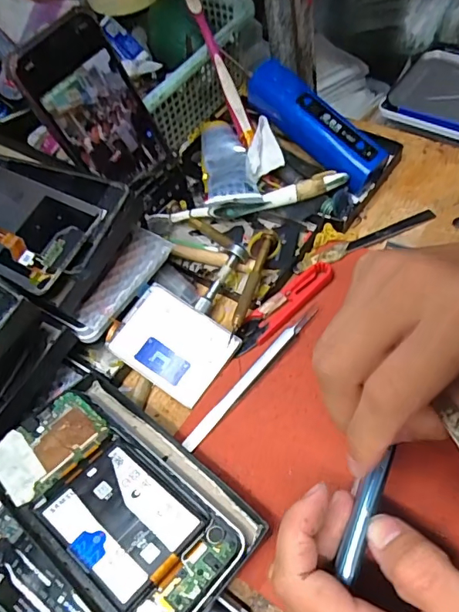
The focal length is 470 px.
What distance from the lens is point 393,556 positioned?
0.18 m

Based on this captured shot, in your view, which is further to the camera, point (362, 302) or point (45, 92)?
point (45, 92)

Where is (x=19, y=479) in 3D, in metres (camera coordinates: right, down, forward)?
(-0.126, 0.106, 0.287)

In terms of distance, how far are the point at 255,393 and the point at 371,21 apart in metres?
0.59

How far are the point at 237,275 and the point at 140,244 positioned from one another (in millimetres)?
78

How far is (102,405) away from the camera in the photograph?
1.087 ft

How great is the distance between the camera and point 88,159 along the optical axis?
1.287 ft

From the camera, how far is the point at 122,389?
0.36 metres

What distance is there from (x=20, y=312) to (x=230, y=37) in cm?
32.1

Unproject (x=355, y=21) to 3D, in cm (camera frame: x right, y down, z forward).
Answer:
(17.4, -37.7, 69.4)

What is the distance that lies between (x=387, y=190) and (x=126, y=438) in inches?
11.82

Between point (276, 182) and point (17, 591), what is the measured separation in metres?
0.36

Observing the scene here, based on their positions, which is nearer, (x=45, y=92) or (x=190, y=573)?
(x=190, y=573)

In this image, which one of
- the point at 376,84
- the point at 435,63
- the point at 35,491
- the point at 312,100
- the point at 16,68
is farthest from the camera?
the point at 376,84

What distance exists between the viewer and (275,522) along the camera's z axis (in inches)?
10.78

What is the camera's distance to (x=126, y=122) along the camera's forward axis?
1.333 feet

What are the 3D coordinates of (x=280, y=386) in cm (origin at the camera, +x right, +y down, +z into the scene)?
(3.6, 5.8, 32.7)

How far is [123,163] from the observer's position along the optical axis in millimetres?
410

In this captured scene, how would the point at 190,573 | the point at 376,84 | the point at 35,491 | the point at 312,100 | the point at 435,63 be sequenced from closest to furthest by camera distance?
the point at 190,573 < the point at 35,491 < the point at 312,100 < the point at 435,63 < the point at 376,84

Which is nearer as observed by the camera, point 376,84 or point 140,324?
point 140,324

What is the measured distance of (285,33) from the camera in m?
0.42

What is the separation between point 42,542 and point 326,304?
246 millimetres

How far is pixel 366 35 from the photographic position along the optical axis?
699 millimetres
